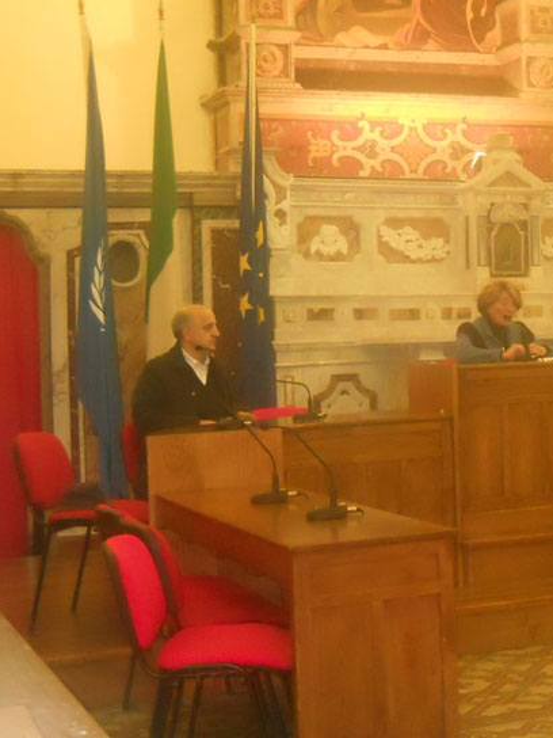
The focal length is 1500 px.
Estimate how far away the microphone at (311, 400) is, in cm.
662.0
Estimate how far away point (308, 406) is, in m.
6.560
